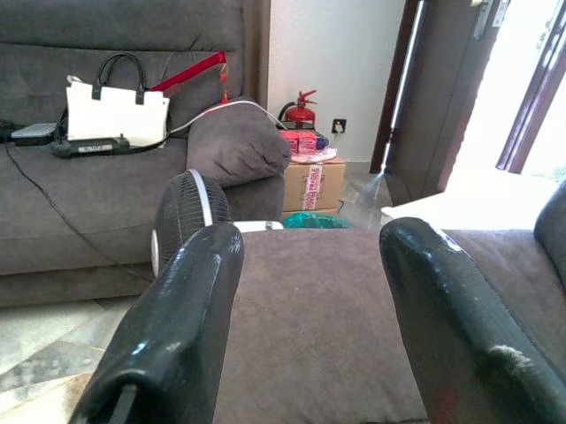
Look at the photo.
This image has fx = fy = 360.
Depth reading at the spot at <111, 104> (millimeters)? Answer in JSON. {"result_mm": 1101}
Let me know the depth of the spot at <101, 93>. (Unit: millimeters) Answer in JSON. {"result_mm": 1099}
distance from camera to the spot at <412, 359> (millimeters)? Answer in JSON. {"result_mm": 85}
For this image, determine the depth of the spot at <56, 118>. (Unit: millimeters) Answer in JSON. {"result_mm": 1173}
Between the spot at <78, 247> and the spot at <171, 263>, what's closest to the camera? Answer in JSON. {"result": "spot at <171, 263>"}
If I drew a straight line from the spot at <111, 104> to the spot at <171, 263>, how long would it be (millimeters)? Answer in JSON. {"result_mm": 1187}
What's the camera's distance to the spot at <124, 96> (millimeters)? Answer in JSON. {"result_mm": 1115}
